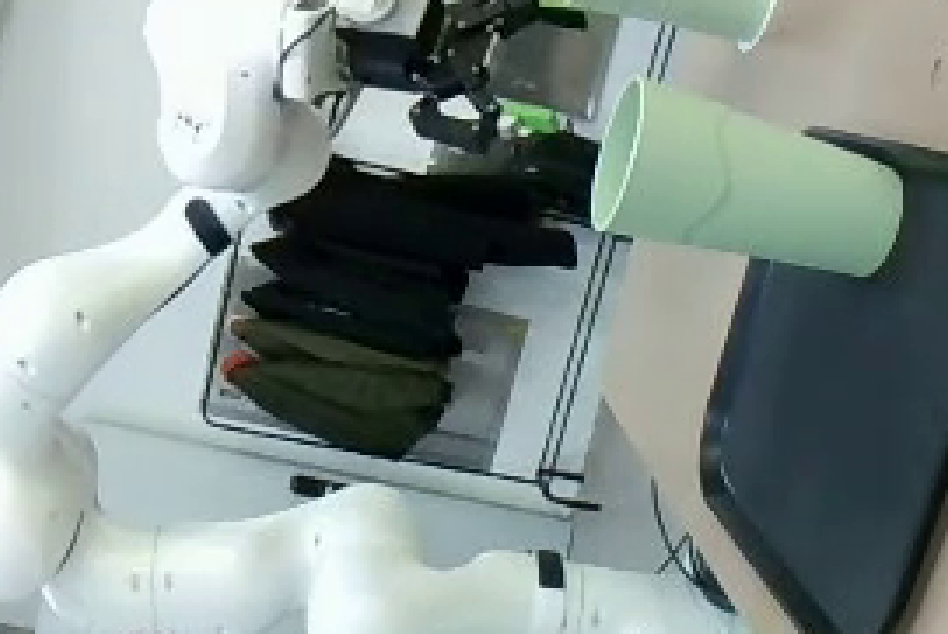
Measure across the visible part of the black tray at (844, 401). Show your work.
True size ≈ 26.3 cm
Edge pixels: (777, 596), (926, 151)
Apparent size = √((926 - 777)² + (596 - 151)²) = 469 px
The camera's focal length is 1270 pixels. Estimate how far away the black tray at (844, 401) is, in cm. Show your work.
Distance = focal length · true size / apparent size = 1270 · 26.3 / 469 = 71.2 cm
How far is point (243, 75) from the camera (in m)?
0.845
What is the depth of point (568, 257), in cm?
439.5
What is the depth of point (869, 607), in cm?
62.1
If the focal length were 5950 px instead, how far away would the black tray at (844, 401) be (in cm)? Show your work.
Distance = focal length · true size / apparent size = 5950 · 26.3 / 469 = 333.7 cm
